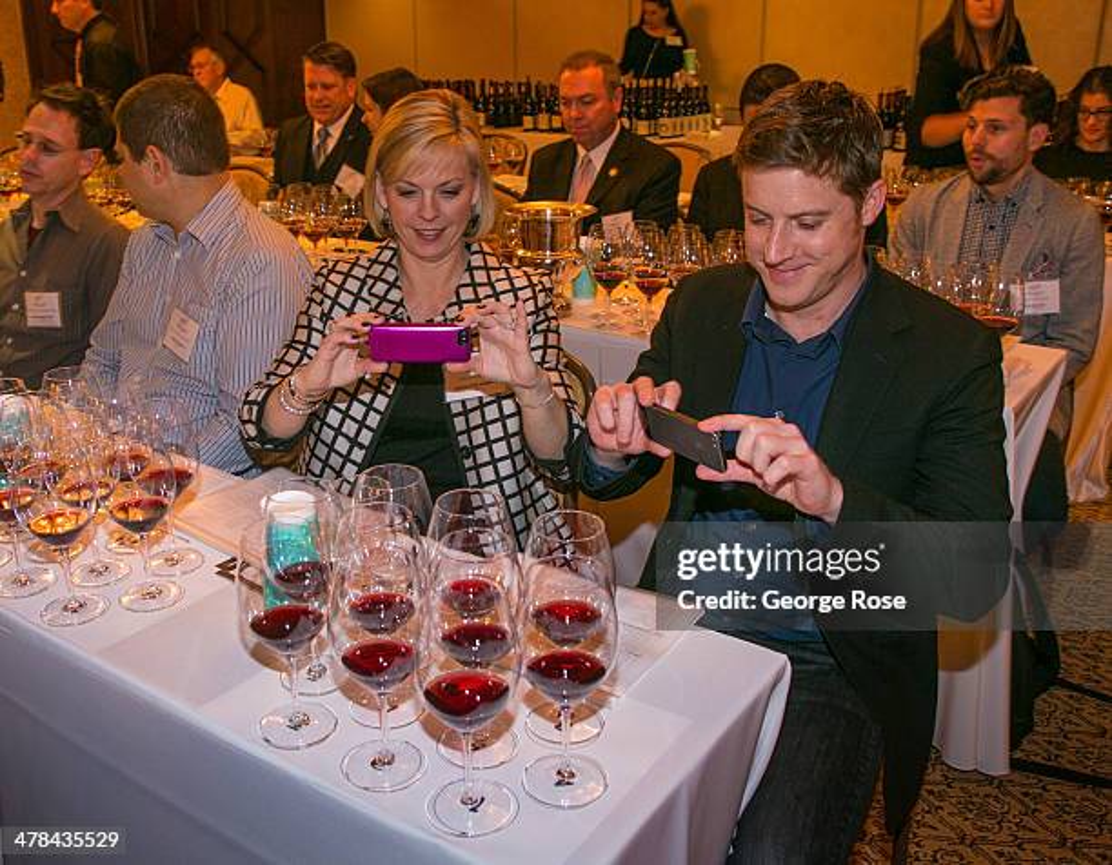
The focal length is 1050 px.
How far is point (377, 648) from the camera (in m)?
1.303
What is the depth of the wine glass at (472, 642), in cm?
131.4
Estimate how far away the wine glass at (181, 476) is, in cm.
182.2
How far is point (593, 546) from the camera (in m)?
1.357
